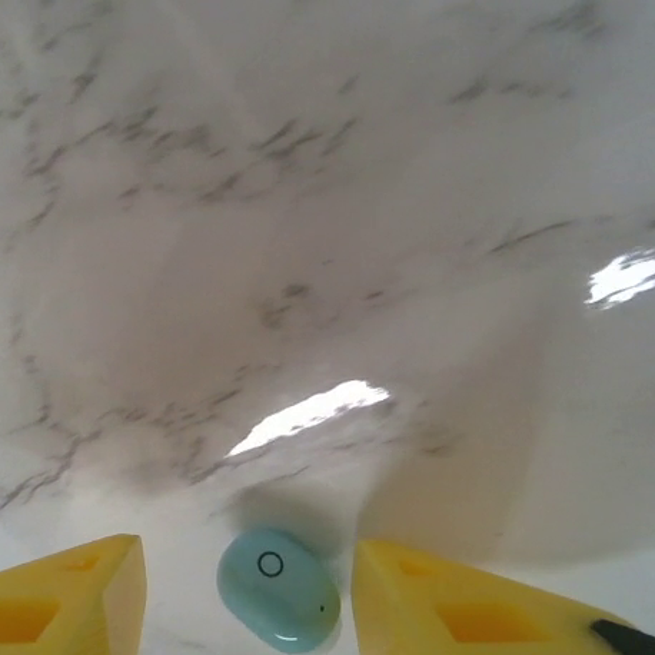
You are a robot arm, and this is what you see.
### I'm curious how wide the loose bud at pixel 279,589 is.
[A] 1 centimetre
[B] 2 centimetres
B

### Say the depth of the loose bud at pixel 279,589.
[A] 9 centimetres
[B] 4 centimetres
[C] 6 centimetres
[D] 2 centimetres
A

